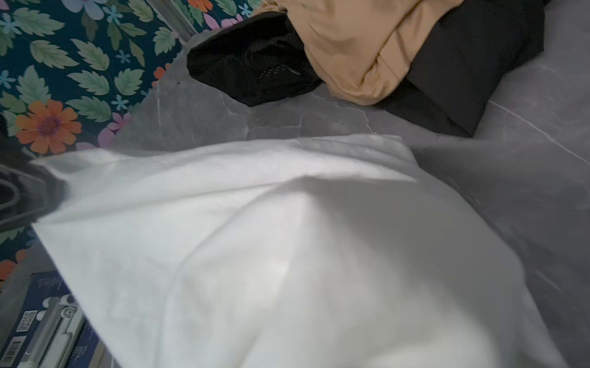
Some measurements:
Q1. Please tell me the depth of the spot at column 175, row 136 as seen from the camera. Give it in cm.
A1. 56.2

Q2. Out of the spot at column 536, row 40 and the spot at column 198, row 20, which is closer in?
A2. spot at column 536, row 40

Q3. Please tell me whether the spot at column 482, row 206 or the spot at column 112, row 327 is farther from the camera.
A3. spot at column 482, row 206

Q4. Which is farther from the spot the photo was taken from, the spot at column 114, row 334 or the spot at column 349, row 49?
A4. spot at column 349, row 49

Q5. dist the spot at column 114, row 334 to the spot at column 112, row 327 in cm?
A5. 0.3

